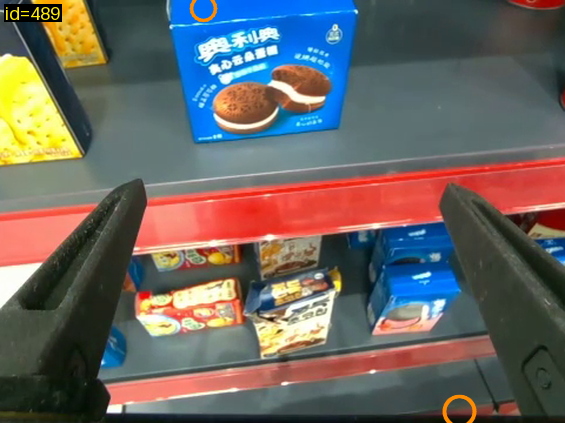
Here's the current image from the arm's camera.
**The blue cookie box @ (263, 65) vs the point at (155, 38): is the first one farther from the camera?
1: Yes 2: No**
2

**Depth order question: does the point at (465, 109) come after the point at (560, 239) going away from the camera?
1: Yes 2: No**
2

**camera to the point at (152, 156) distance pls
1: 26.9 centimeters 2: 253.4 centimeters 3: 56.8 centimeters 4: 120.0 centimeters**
1

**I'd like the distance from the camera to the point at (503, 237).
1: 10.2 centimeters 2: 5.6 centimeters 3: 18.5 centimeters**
1

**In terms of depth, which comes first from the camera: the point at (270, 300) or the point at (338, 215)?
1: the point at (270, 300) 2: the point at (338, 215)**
2

